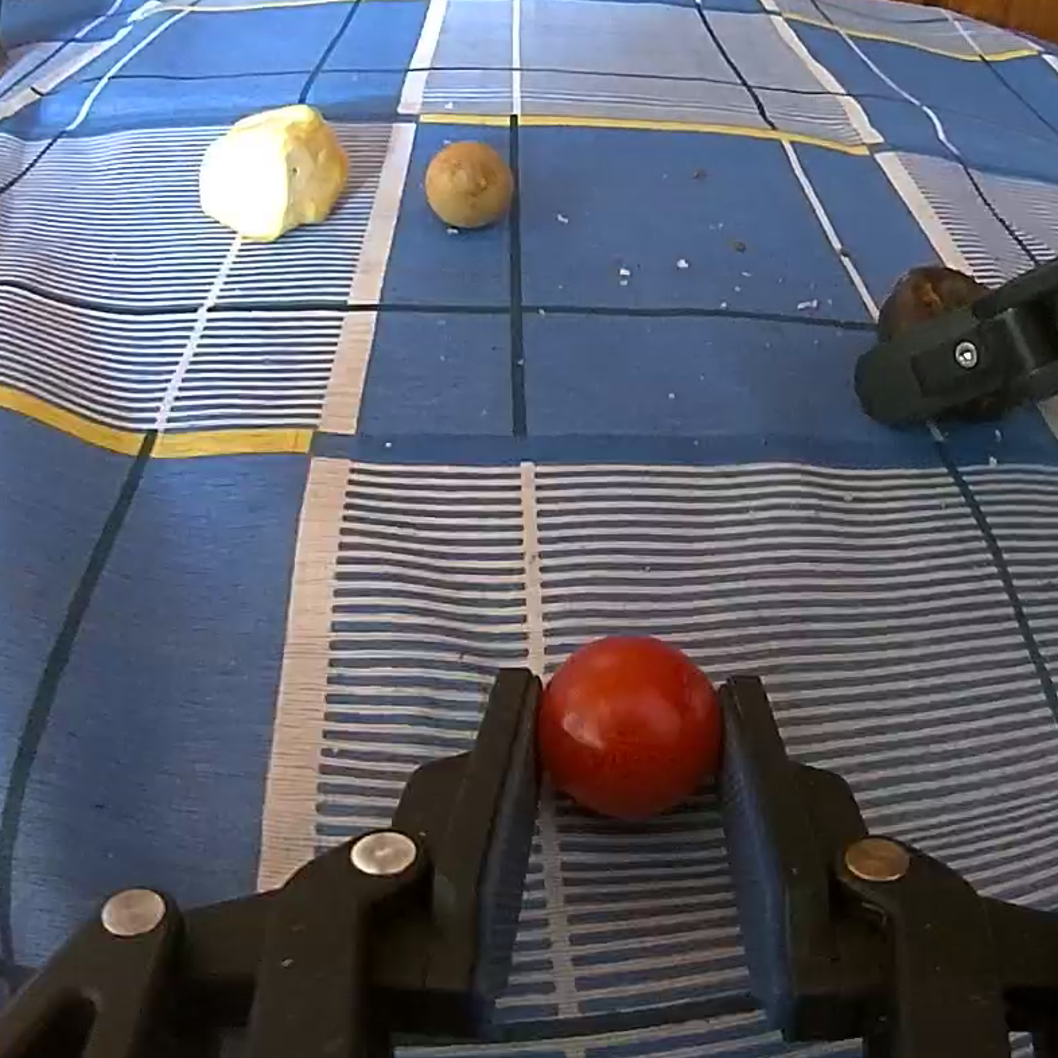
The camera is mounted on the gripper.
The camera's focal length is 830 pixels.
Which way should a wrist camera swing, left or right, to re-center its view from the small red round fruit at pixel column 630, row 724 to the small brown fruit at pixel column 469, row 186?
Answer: left
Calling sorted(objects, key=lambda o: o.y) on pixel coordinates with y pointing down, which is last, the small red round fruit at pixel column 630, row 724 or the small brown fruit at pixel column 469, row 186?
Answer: the small red round fruit
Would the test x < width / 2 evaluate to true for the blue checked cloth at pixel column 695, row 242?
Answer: no
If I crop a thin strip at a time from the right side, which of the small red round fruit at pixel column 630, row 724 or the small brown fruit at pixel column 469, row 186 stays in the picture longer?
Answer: the small brown fruit
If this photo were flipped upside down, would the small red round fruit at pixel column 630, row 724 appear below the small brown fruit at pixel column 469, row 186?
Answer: no
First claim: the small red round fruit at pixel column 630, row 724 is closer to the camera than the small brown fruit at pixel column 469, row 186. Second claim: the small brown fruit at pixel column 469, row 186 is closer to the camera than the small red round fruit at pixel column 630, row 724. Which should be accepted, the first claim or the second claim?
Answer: the first claim
